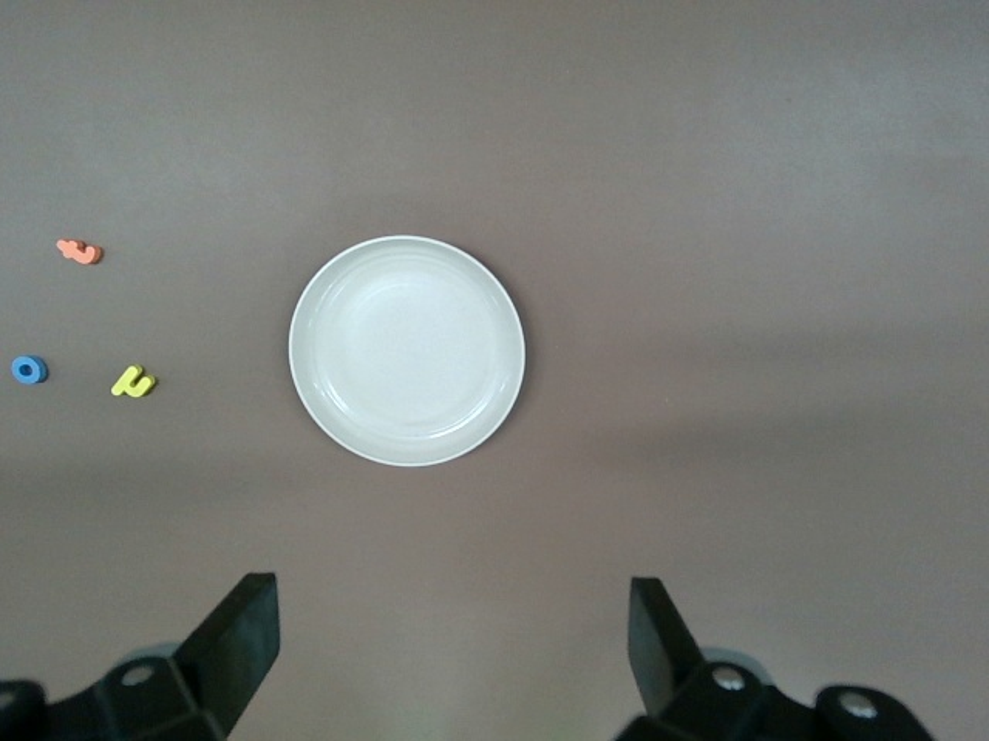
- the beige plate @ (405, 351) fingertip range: 37.1 cm.
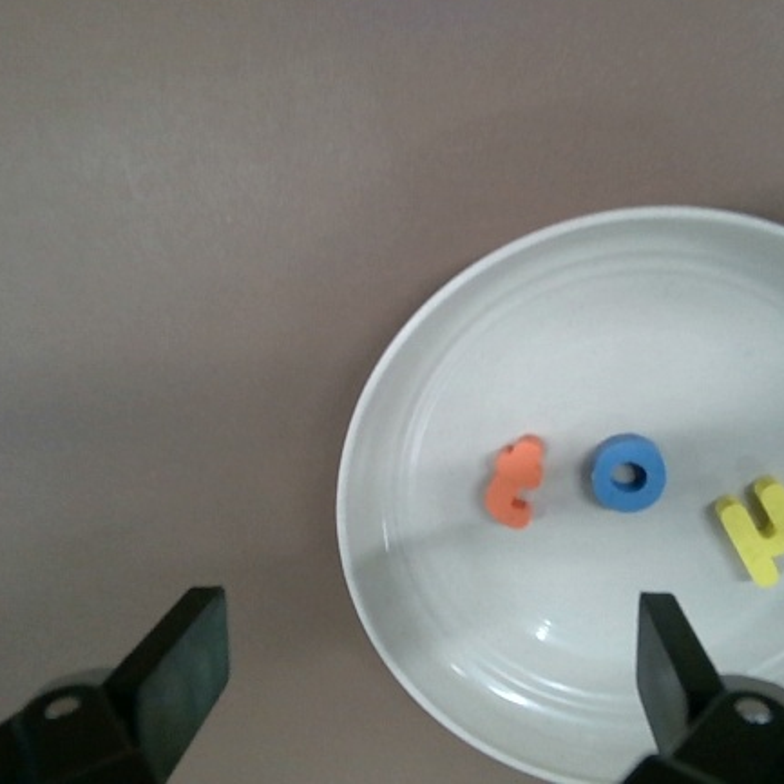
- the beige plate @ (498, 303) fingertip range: 9.4 cm.
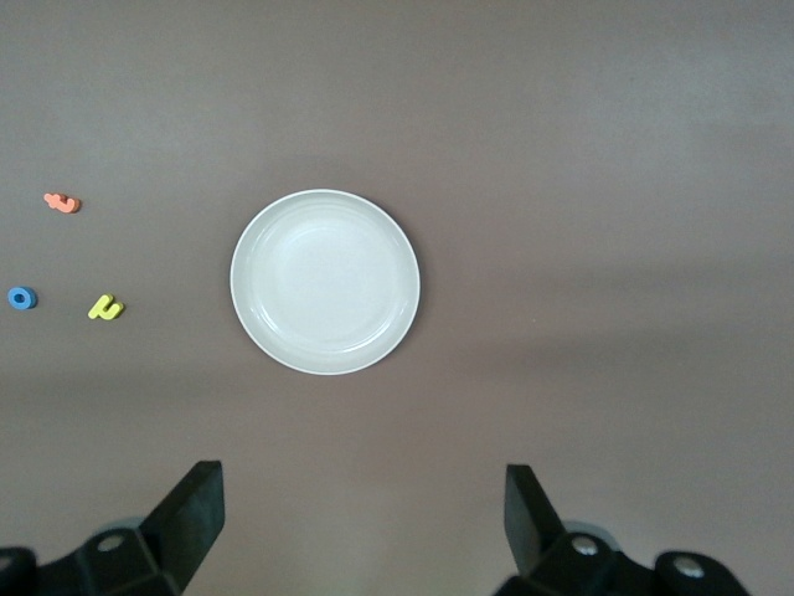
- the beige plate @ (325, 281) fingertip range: 37.1 cm.
